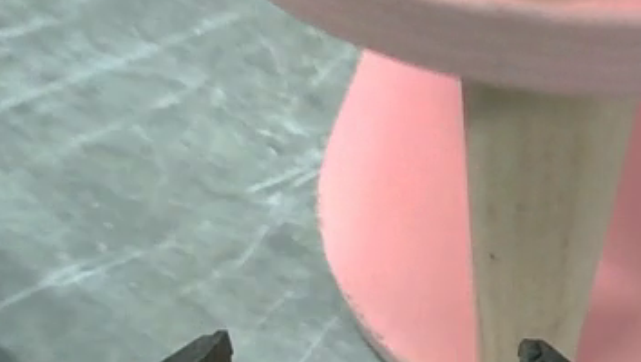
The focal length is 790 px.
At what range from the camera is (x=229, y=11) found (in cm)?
39.3

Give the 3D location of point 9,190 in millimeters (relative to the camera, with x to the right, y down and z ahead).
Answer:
(-134, 5, 357)

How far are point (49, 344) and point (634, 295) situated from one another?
0.218 meters

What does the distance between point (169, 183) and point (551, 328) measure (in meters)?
0.200

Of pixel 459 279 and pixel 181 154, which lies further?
pixel 181 154

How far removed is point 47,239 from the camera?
33.8cm

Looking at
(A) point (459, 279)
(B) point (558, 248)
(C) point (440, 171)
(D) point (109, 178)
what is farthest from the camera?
(D) point (109, 178)

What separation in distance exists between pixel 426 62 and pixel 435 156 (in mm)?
176

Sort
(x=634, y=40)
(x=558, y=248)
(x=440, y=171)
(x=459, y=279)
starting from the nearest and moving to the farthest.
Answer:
(x=634, y=40) < (x=558, y=248) < (x=459, y=279) < (x=440, y=171)

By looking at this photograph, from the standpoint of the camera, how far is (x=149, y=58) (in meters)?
0.386

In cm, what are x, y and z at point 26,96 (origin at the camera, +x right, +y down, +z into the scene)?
(-13.6, -3.8, 38.7)

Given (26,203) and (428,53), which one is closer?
(428,53)

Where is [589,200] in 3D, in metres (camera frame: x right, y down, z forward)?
(0.052, 0.004, 0.147)

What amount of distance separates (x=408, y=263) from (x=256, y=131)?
0.111 metres

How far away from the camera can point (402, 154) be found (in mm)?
291

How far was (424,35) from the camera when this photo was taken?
0.110 metres

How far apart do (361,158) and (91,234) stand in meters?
0.121

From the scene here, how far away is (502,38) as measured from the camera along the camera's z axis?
104 millimetres

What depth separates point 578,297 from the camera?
17.8cm

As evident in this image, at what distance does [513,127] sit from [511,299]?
0.060 metres

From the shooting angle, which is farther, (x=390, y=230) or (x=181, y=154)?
(x=181, y=154)

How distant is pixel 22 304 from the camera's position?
0.322m

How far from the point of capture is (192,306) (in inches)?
12.09
